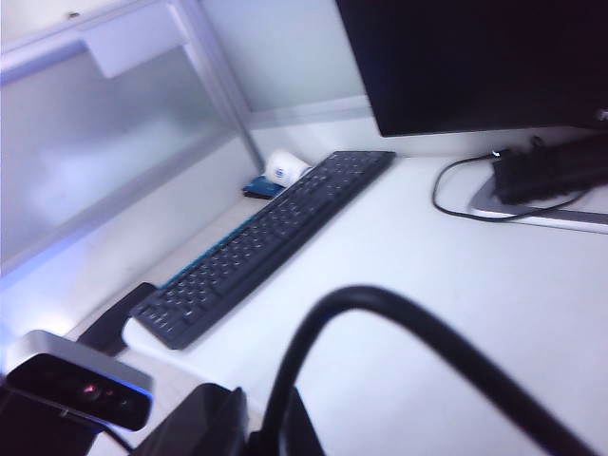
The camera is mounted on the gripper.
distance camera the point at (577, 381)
Roughly 297 millimetres from the viewpoint.
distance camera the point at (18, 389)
Roughly 200 millimetres from the viewpoint.
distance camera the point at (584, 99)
Roughly 393 millimetres from the viewpoint.
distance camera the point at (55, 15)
Roughly 872 millimetres from the viewpoint.
